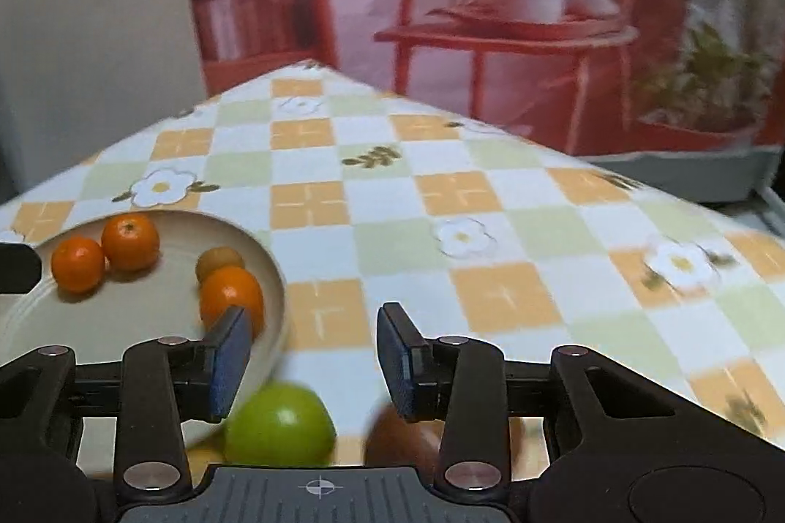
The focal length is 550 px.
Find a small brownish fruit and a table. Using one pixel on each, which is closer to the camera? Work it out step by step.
Small brownish fruit: at (219, 259), depth ~ 31.4 cm
Table: at (521, 232), depth ~ 35.0 cm
Comparison: 31.4 < 35.0
Closer: small brownish fruit
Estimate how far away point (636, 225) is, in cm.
34.3
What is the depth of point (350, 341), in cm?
28.9
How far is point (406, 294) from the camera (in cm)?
31.5
